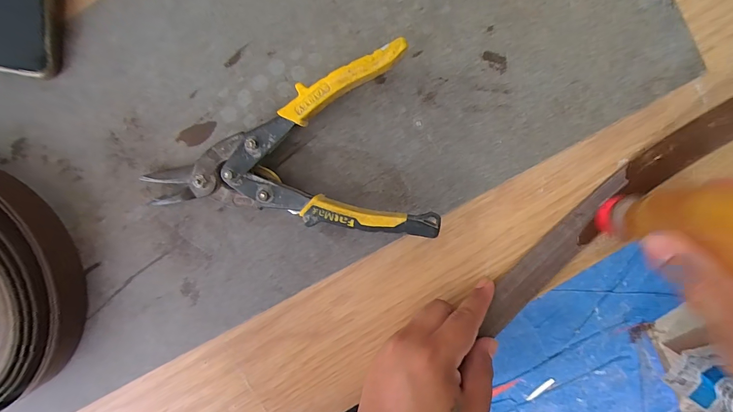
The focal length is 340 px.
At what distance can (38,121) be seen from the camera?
297 millimetres

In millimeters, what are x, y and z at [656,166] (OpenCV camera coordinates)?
(224, -31, 263)

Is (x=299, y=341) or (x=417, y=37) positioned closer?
(x=417, y=37)

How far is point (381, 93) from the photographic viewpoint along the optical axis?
0.906 ft

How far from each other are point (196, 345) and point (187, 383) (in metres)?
0.038

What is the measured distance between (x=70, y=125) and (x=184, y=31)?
0.130m

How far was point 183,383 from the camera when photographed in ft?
1.051

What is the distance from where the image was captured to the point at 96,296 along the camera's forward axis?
31.5cm

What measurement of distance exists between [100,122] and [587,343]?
113.4 cm

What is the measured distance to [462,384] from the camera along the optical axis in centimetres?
24.1

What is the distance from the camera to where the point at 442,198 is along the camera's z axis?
11.16 inches

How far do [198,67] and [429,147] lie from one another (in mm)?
201

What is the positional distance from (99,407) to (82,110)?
276 mm

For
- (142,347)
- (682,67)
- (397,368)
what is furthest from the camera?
(142,347)

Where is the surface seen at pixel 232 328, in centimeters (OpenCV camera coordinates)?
(-12.2, 11.1, 31.2)

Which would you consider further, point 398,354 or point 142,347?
point 142,347

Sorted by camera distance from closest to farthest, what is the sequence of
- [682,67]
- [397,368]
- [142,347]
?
[397,368]
[682,67]
[142,347]

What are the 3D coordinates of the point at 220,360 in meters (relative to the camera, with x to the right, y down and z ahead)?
(-0.134, 0.143, 0.317)

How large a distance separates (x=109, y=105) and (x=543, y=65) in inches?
14.15

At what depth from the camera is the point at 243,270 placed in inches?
11.93

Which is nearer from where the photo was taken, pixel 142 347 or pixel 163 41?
pixel 163 41

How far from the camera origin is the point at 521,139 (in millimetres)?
273

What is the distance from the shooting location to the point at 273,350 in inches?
12.21
